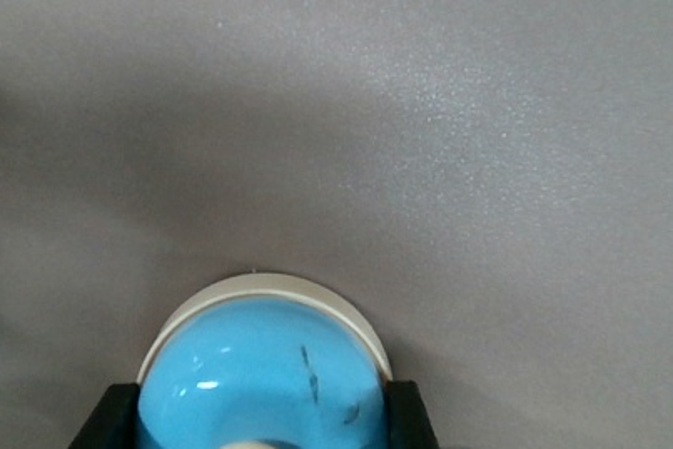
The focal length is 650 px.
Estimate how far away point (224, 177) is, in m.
0.16
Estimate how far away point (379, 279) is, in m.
0.17
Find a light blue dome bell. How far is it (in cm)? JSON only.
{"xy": [261, 436], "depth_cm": 12.6}
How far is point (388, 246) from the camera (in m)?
0.17
